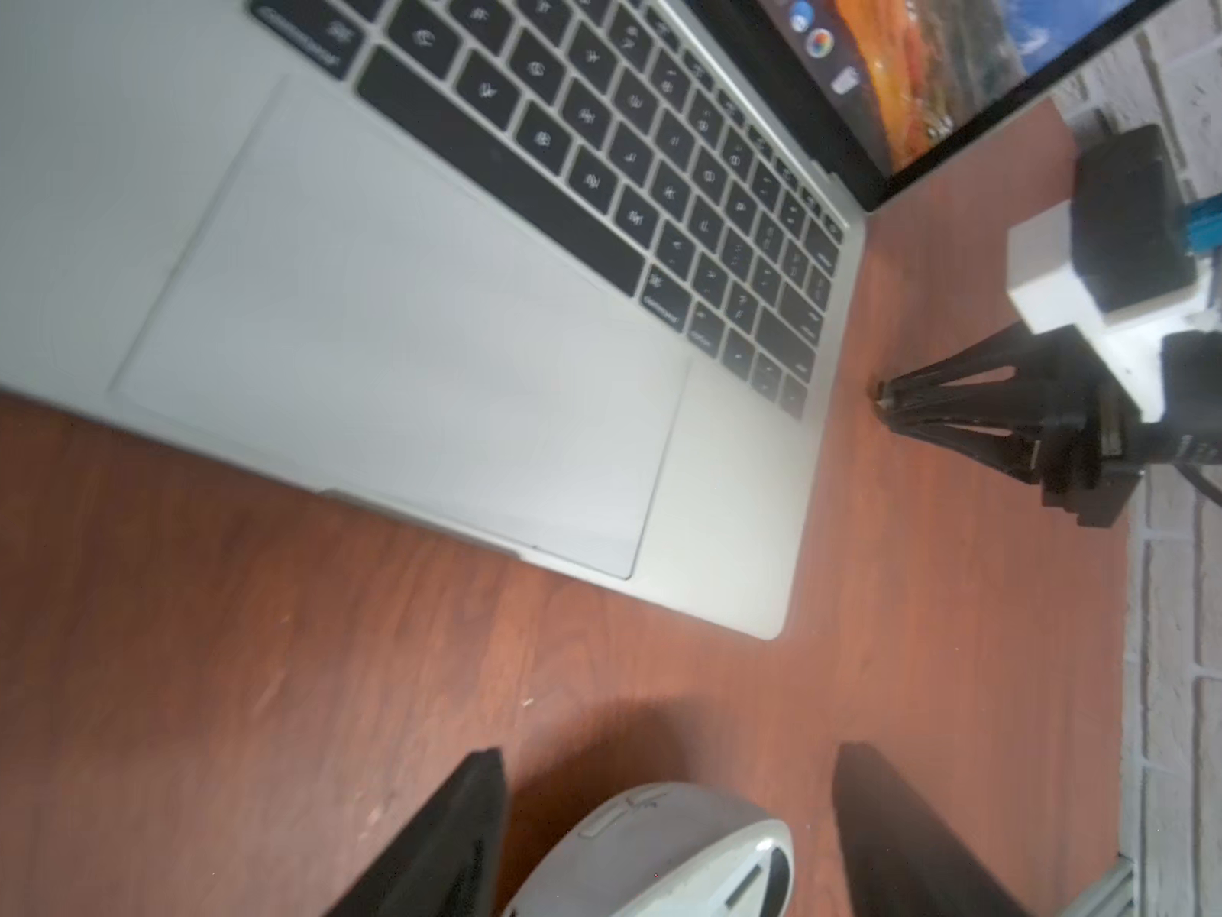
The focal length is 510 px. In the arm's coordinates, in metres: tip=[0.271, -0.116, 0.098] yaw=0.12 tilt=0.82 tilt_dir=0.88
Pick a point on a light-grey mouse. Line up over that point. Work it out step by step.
Light-grey mouse: at (649, 858)
Where the gripper would land: (505, 657)
Gap right in the picture ≈ 0.029 m
Gap up in the picture ≈ -0.051 m
Picture right, in the arm's axes = (cos(yaw), sin(yaw)) = (cos(0.12), sin(0.12)) = (0.993, 0.120)
Picture up, in the arm's axes = (-sin(yaw), cos(yaw)) = (-0.120, 0.993)
Move = gap right × picture right + gap up × picture up = 0.029 × (0.993, 0.120) + (-0.051) × (-0.120, 0.993) = (0.035, -0.047) m
New position = tip + move = (0.271, -0.116) + (0.035, -0.047) = (0.306, -0.163) m
Distance to move = √(0.035² + (-0.047)²) = 0.059 m
Already lined up (within 0.02 m)? 0.059 ≥ 0.02, so no
